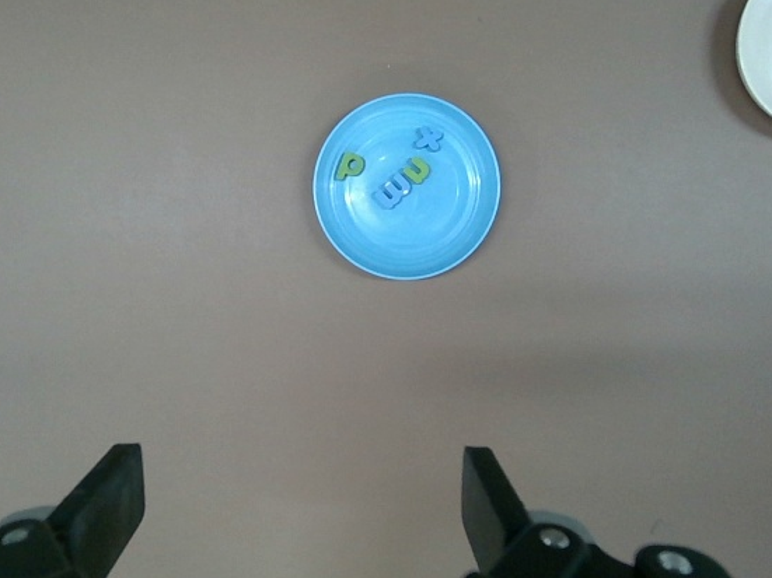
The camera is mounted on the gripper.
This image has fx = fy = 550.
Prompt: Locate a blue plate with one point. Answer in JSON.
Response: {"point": [444, 245]}

